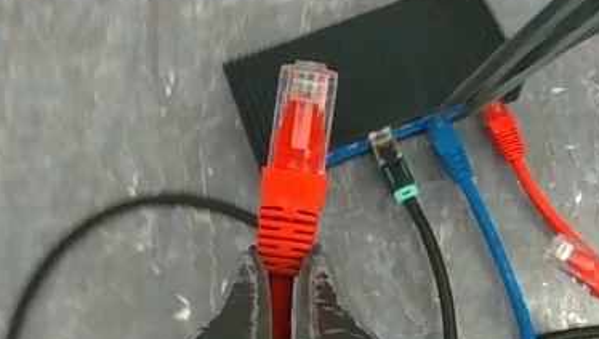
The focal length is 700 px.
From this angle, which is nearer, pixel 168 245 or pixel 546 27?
pixel 546 27

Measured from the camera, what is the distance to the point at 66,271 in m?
0.36

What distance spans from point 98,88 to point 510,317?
9.91 inches

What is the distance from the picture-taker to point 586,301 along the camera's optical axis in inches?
12.84

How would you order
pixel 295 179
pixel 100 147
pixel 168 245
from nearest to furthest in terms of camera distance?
pixel 295 179 → pixel 168 245 → pixel 100 147

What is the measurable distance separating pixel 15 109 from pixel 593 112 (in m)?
0.32

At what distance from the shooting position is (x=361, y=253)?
34.5 centimetres

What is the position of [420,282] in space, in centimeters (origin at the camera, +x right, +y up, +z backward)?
(5.9, -5.5, -33.7)

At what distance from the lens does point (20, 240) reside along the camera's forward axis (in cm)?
36.5

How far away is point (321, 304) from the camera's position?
0.11 metres

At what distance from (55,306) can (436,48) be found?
0.766 feet

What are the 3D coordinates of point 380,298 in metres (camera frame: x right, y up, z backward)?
(0.039, -0.063, -0.336)

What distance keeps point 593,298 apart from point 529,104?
10.4 centimetres

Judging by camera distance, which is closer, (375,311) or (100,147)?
(375,311)

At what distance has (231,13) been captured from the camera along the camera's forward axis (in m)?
0.40

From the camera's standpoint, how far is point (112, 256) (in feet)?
1.17

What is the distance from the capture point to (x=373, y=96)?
1.138ft

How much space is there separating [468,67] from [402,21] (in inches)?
1.66

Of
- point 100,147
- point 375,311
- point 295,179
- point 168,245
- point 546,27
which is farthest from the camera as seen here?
point 100,147

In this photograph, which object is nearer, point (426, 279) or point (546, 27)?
point (546, 27)

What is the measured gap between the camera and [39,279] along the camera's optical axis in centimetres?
35.4

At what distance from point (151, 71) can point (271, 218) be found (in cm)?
27.4

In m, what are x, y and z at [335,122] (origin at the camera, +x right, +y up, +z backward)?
(0.018, 0.023, -0.344)
